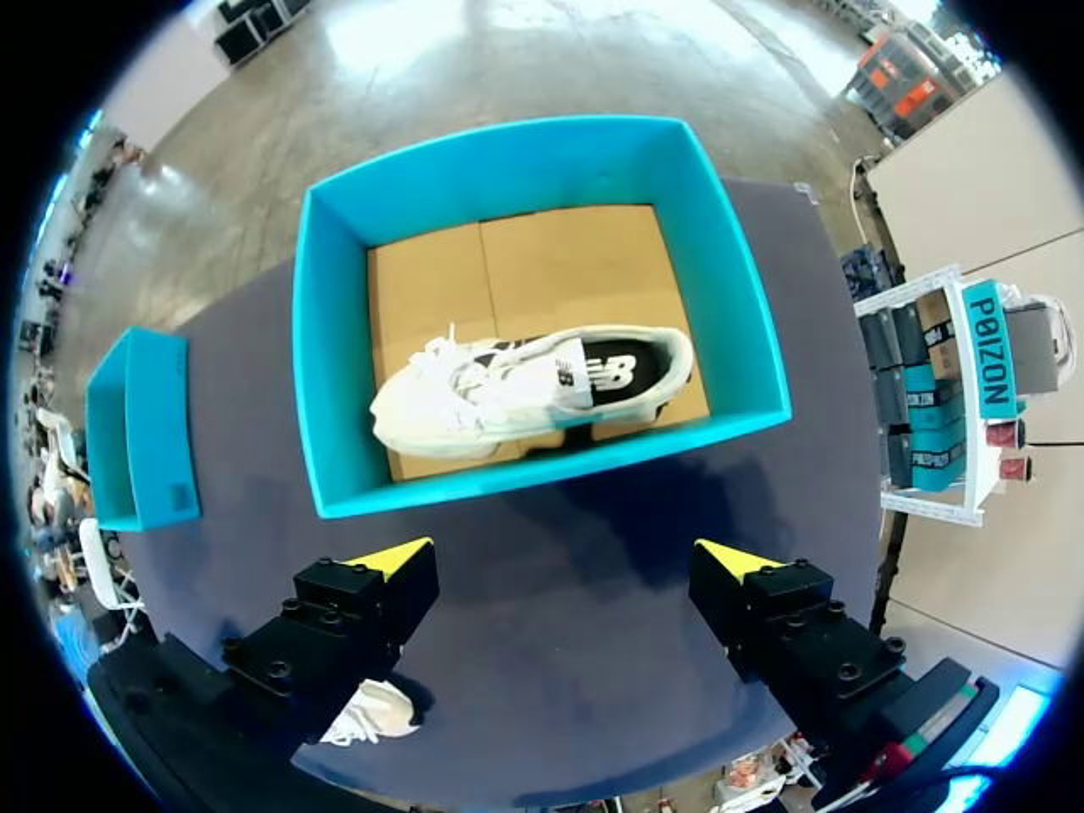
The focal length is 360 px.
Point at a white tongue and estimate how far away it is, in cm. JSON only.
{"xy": [544, 380], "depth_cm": 26.2}
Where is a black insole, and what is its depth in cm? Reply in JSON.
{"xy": [622, 365], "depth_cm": 32.0}
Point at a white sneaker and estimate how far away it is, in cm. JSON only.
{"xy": [464, 398], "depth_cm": 27.6}
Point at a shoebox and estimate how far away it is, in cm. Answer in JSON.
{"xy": [510, 185], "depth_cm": 31.3}
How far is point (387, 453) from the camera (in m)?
0.349
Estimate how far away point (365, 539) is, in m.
0.349
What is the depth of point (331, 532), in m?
0.347
